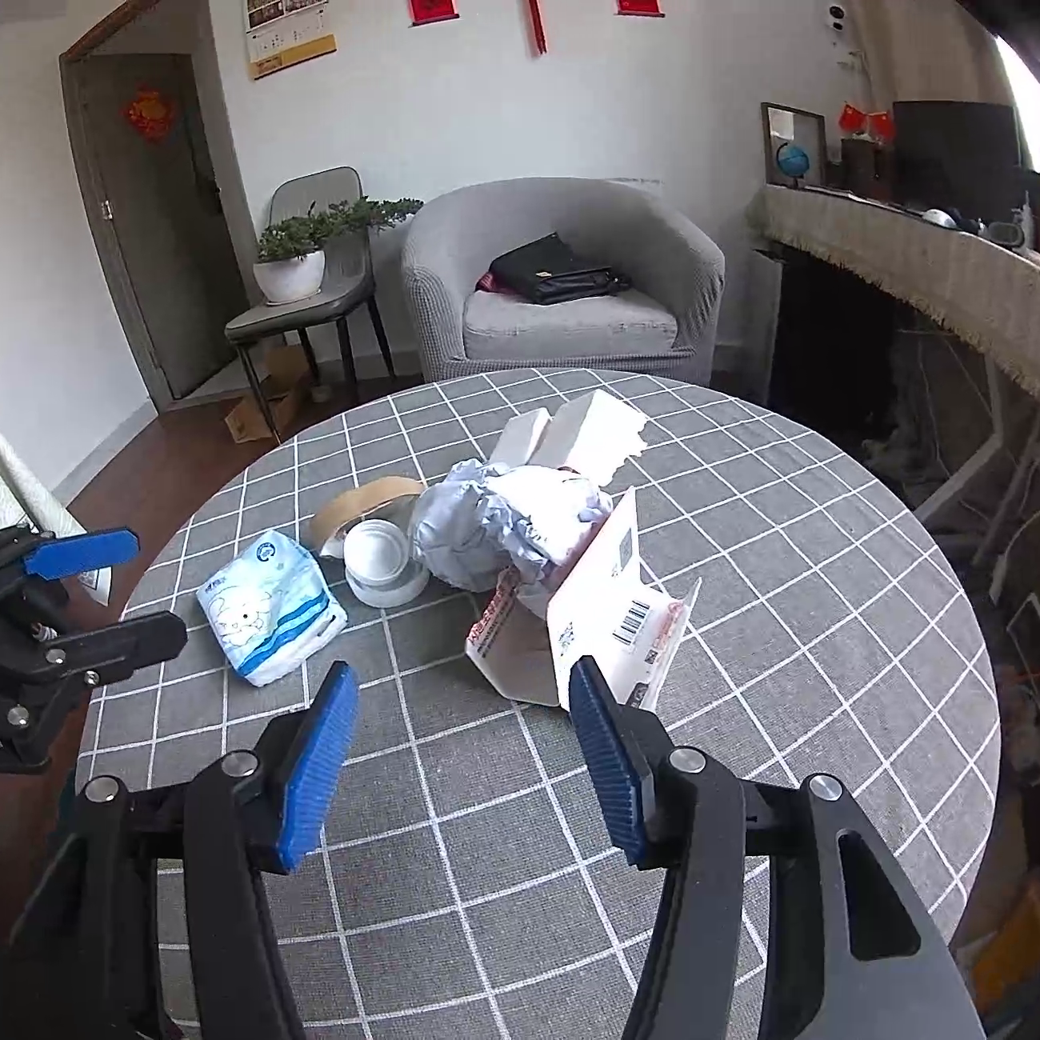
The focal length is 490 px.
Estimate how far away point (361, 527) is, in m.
0.234
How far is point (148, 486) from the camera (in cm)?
151.2
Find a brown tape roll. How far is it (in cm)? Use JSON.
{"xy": [365, 497], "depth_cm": 24.1}
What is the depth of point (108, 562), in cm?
18.9
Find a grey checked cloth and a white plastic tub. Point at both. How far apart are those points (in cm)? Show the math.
Grey checked cloth: at (465, 841), depth ≈ 14.1 cm
White plastic tub: at (385, 565), depth ≈ 23.1 cm
Offset in the image plane ≈ 9.5 cm
Depth offset = 23.1 − 14.1 = 9.0 cm
Total distance = √(offset in the image plane² + depth offset²) = √(9.5² + 9.0²) = 13.1 cm
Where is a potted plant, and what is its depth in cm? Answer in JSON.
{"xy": [297, 257], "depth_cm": 116.4}
